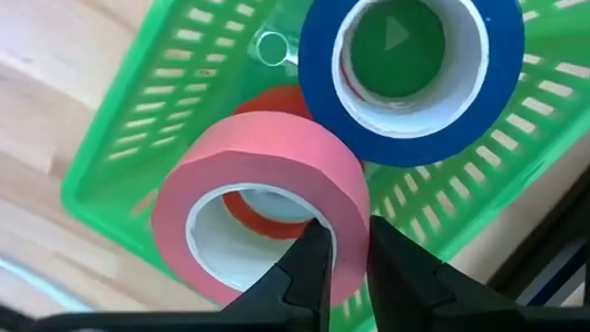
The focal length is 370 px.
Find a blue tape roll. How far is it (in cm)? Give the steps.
Position in the image: (409, 149)
Edge pixels: (300, 71), (519, 71)
Size in pixels = 519 − 300 = 219 px
True size ≈ 6.1 cm
Depth = focal length × true size / size in pixels = 370 × 6.1 / 219 = 10.3 cm
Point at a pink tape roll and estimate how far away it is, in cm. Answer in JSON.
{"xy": [268, 150], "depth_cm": 8.9}
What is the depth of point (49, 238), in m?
0.195
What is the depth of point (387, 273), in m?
0.080
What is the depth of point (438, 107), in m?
0.114
